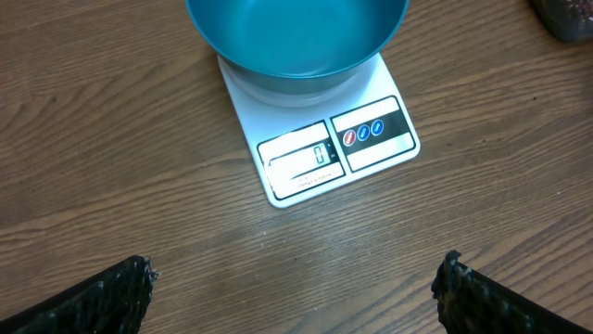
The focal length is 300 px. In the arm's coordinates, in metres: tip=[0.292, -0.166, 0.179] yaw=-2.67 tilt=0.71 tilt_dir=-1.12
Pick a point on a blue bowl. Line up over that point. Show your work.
Blue bowl: at (296, 37)
Spot straight below the gripper: (291, 256)
Offset right in the image ≈ 0.002 m
Offset up in the image ≈ 0.198 m
Image right, in the arm's axes = (cos(yaw), sin(yaw)) = (cos(-2.67), sin(-2.67)) = (-0.891, -0.454)
Image up, in the arm's axes = (-sin(yaw), cos(yaw)) = (0.454, -0.891)
Move = offset right × image right + offset up × image up = 0.002 × (-0.891, -0.454) + 0.198 × (0.454, -0.891) = (0.088, -0.177) m
Target = tip + move = (0.292, -0.166) + (0.088, -0.177) = (0.380, -0.343) m
Length of the move = √(0.088² + (-0.177)²) = 0.198 m
Lined up already (within 0.02 m)? 0.198 ≥ 0.02, so no
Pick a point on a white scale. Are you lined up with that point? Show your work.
White scale: at (320, 148)
Spot straight below the gripper: (291, 256)
Offset right in the image ≈ 0.025 m
Offset up in the image ≈ 0.095 m
Image right, in the arm's axes = (cos(yaw), sin(yaw)) = (cos(-2.67), sin(-2.67)) = (-0.891, -0.454)
Image up, in the arm's axes = (-sin(yaw), cos(yaw)) = (0.454, -0.891)
Move = offset right × image right + offset up × image up = 0.025 × (-0.891, -0.454) + 0.095 × (0.454, -0.891) = (0.021, -0.096) m
Target = tip + move = (0.292, -0.166) + (0.021, -0.096) = (0.313, -0.262) m
Length of the move = √(0.021² + (-0.096)²) = 0.098 m
Lined up (within 0.02 m)? 0.098 ≥ 0.02, so no
